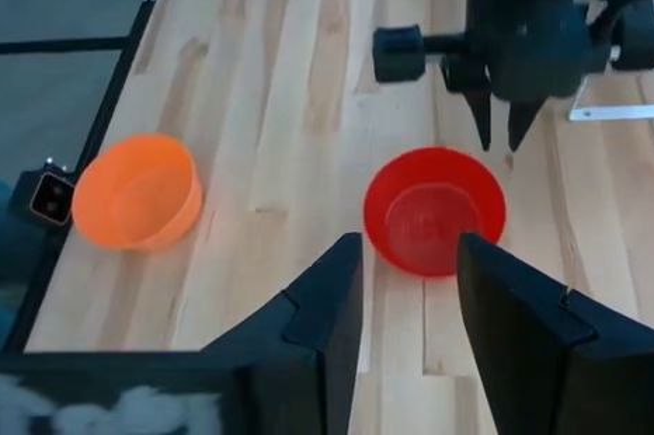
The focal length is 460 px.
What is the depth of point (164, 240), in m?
0.424
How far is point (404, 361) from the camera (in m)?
0.374
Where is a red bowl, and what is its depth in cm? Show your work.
Location: (432, 198)
Opposite edges: (379, 250), (486, 168)
Size in the image = √((486 - 379)² + (250 - 168)²) = 135 px
Actual size ≈ 11.9 cm
Depth = focal length × actual size / size in the image = 460 × 11.9 / 135 = 40.5 cm
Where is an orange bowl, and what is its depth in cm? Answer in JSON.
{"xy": [136, 195], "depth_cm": 47.1}
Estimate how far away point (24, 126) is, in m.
1.652
